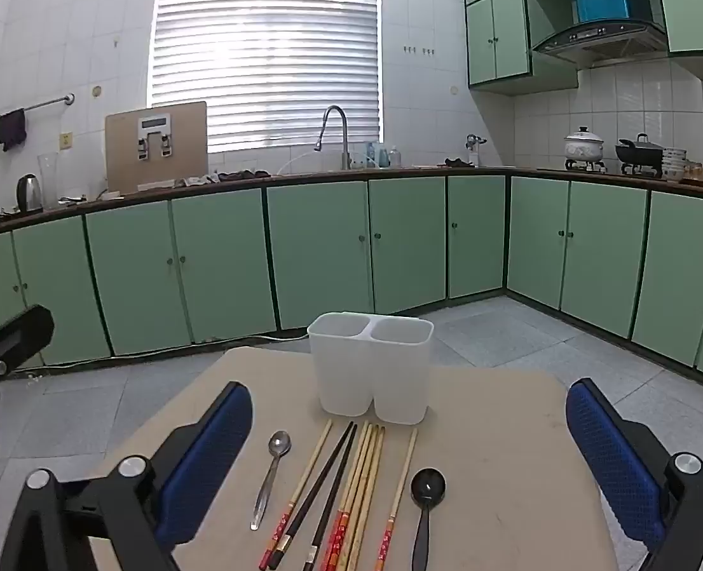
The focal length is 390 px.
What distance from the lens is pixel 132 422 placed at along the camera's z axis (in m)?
1.260

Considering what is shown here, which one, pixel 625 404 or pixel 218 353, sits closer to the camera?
pixel 625 404

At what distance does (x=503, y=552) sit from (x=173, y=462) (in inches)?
12.65

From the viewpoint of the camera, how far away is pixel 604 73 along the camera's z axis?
173.4 centimetres

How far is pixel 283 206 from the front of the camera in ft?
5.657

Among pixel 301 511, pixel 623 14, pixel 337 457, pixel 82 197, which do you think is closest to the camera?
pixel 301 511

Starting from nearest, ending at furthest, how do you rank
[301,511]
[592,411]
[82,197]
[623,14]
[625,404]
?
1. [592,411]
2. [301,511]
3. [625,404]
4. [623,14]
5. [82,197]

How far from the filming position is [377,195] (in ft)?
6.010

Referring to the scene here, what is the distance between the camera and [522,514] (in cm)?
30.6

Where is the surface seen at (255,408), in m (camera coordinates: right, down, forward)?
(-0.140, 0.174, 0.531)

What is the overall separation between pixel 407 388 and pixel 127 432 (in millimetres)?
1243

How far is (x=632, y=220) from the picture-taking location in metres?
1.329

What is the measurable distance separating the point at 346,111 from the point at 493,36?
3.575 feet

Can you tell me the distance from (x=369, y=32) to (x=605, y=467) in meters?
2.629

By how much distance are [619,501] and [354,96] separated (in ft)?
8.114

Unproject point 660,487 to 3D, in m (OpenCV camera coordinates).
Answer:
(0.064, 0.045, 0.056)

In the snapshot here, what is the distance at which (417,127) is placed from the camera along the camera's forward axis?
2.389 m

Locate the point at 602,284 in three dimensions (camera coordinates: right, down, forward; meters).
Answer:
(1.158, 0.002, 1.553)

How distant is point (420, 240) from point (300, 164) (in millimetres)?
861

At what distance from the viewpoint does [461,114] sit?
2456mm

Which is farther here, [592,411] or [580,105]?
[580,105]

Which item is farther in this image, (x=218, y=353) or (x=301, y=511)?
(x=218, y=353)

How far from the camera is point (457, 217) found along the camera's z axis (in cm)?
203.9
